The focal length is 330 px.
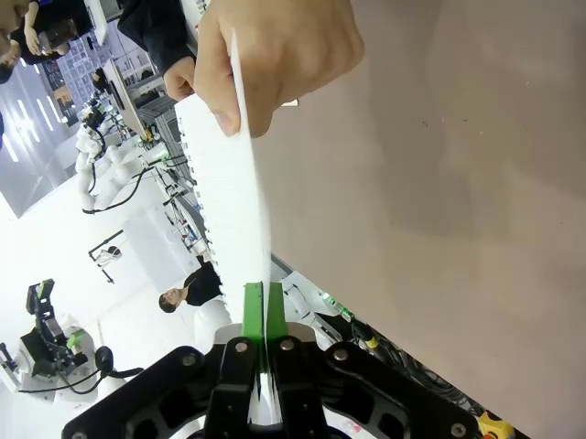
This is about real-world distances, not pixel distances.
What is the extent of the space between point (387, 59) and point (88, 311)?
12.266ft

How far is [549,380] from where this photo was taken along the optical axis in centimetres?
22.9

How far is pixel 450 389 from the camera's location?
0.681 m

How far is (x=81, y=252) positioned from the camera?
294.0 cm

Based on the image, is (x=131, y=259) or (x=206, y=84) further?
(x=131, y=259)

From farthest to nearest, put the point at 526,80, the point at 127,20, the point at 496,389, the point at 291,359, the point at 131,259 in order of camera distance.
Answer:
1. the point at 131,259
2. the point at 127,20
3. the point at 496,389
4. the point at 526,80
5. the point at 291,359

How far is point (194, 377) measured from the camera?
0.293 ft

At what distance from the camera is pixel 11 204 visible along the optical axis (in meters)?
2.967

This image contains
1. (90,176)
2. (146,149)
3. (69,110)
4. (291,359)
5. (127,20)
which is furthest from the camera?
(69,110)

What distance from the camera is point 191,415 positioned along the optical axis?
3.61 inches

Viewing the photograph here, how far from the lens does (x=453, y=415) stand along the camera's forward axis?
7.1cm

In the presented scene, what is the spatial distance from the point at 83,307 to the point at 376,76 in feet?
12.263

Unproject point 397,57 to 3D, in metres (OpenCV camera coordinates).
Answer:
(0.075, -0.123, 0.210)

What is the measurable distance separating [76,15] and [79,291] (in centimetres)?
272.7

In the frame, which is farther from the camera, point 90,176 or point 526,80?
point 90,176

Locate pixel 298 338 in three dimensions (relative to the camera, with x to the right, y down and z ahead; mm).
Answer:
(2, 39, 113)

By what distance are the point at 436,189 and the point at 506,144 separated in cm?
8.3

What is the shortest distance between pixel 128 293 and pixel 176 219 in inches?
47.24

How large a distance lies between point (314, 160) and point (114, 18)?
1514 millimetres

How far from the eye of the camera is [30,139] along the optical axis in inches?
158.87

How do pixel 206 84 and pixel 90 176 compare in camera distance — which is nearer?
pixel 206 84

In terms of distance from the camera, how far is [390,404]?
0.080 meters

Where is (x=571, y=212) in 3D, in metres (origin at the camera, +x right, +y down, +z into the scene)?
(0.174, -0.009, 0.156)
